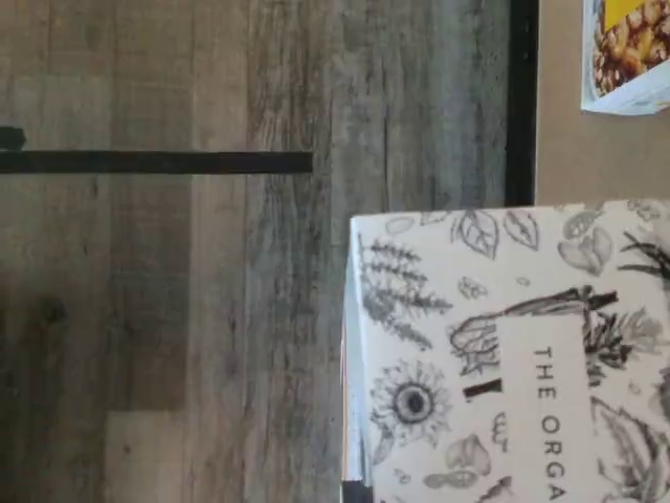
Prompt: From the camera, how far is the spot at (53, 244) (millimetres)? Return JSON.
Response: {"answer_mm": 526}

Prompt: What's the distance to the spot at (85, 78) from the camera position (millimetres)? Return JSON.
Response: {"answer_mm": 532}

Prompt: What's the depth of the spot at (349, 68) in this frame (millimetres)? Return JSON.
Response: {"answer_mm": 544}

